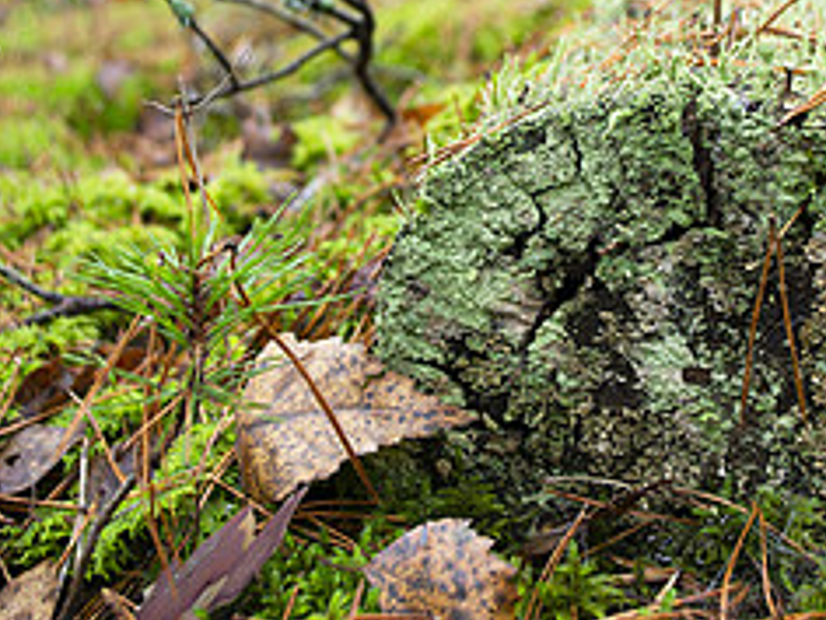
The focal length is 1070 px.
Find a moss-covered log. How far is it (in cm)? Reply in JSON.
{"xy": [736, 225], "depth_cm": 24.8}
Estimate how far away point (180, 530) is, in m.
0.255
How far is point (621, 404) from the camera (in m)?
0.262
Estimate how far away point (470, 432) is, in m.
0.267
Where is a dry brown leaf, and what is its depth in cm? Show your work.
Position in the image: (309, 429)
Edges: (239, 436), (470, 415)
Apparent span = sqrt((470 - 239)^2 + (436 - 415)^2) = 232 px
Physical span: about 5.6 cm
Depth = focal length * physical span / apparent span = 1070 * 5.6 / 232 = 25.8 cm
